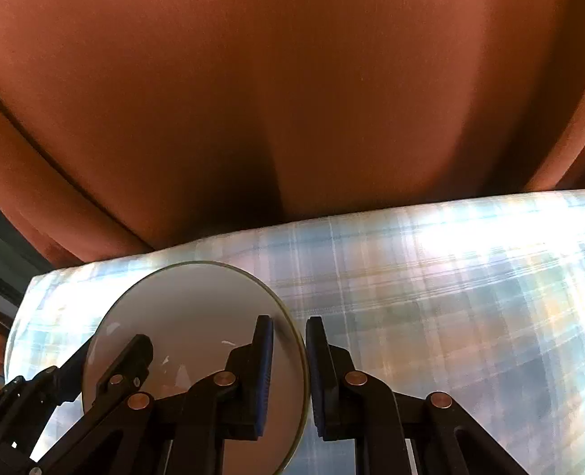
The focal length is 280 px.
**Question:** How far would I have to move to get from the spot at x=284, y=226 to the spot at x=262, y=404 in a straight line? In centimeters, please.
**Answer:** 18.8

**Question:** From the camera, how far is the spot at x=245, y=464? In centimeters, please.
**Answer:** 8.1

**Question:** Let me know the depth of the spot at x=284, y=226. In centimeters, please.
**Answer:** 24.5

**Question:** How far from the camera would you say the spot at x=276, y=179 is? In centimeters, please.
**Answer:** 21.4

